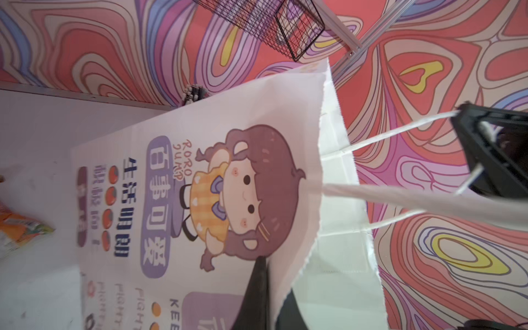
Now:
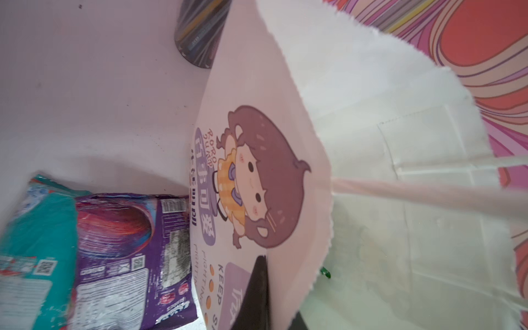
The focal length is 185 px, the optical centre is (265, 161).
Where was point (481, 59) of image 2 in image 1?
hidden
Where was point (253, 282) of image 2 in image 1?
on the gripper
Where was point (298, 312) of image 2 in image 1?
on the gripper
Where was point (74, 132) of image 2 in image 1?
hidden
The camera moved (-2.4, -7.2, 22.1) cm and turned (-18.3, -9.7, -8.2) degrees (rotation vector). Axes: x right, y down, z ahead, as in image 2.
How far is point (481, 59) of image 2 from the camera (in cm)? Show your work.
Same point in image 1: hidden, so can't triangulate
Depth: about 43.0 cm
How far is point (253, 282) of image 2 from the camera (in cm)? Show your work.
Same point in image 1: it moves with the camera, so can't triangulate
Depth: about 7.5 cm
